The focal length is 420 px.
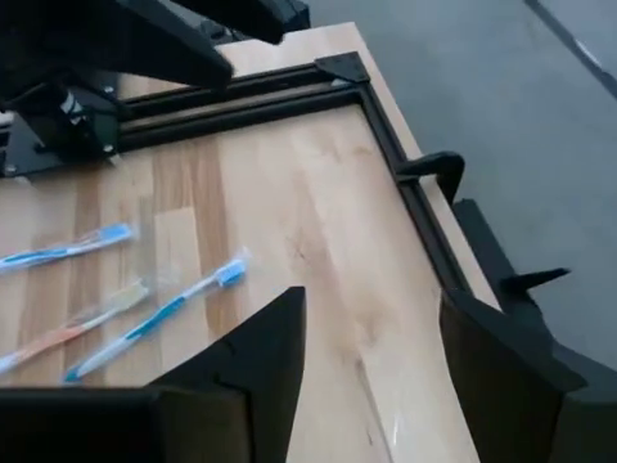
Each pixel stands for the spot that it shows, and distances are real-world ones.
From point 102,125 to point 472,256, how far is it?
0.445m

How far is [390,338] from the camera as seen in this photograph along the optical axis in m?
0.379

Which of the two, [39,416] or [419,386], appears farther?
[419,386]

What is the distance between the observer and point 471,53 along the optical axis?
6.424 ft

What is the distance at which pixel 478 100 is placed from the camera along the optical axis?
177.8 centimetres

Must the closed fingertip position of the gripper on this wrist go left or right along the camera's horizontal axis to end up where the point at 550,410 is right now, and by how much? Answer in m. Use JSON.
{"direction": "right", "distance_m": 0.017}

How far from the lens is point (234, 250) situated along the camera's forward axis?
1.447 ft

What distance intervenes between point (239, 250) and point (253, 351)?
1.229 ft

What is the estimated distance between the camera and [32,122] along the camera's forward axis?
0.472m

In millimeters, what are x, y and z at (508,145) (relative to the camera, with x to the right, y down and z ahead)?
(806, -345, 1626)

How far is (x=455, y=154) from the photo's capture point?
44.1 cm

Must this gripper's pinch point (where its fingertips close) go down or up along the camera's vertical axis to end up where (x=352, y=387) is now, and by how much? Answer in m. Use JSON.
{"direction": "down", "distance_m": 0.117}

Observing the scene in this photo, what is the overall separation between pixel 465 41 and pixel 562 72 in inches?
18.65

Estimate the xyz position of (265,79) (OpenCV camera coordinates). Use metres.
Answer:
(-0.056, -0.201, 0.555)

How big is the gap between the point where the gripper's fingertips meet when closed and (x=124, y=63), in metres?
0.125

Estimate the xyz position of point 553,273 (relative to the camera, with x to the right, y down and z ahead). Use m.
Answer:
(0.404, 0.069, 0.659)

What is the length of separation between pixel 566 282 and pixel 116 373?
1.368 metres

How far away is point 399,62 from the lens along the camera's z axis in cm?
194.9

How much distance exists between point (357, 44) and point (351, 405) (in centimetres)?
49.9

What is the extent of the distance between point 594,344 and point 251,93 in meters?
1.244

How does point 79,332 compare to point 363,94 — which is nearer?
point 79,332

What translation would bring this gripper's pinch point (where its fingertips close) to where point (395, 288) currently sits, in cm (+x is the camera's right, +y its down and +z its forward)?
(6.8, 3.7, 29.6)

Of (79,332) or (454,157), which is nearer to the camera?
(79,332)

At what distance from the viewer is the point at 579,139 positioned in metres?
1.626

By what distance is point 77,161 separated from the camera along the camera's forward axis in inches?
19.54

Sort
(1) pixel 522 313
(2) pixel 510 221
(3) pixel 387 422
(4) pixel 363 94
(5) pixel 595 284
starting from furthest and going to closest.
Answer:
(2) pixel 510 221 > (5) pixel 595 284 > (1) pixel 522 313 > (4) pixel 363 94 > (3) pixel 387 422

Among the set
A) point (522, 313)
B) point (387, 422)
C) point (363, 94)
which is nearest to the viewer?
point (387, 422)
